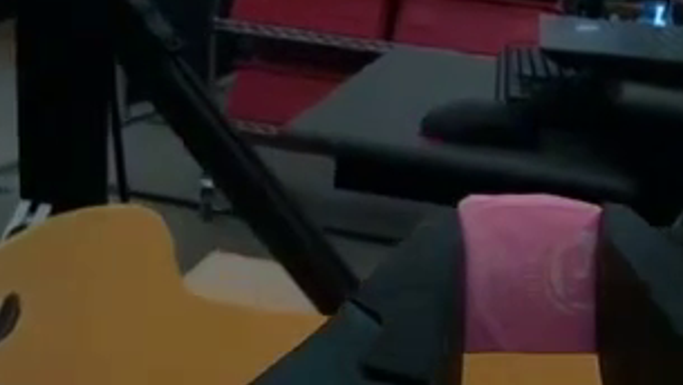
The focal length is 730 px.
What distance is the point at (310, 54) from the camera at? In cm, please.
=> Depth: 228.8 centimetres.
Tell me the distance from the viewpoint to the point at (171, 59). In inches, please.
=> Looks like 14.6 inches.
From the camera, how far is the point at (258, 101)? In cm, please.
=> Approximately 235.5 centimetres.
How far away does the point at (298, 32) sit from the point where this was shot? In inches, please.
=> Its depth is about 87.8 inches.
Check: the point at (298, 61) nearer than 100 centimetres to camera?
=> No
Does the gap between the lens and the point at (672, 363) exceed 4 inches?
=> No
